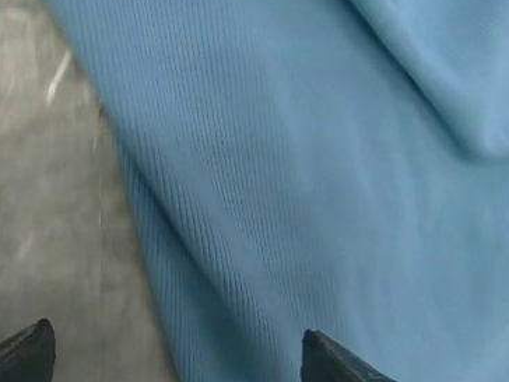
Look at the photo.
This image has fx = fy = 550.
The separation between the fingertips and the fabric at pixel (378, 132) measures 113 mm.
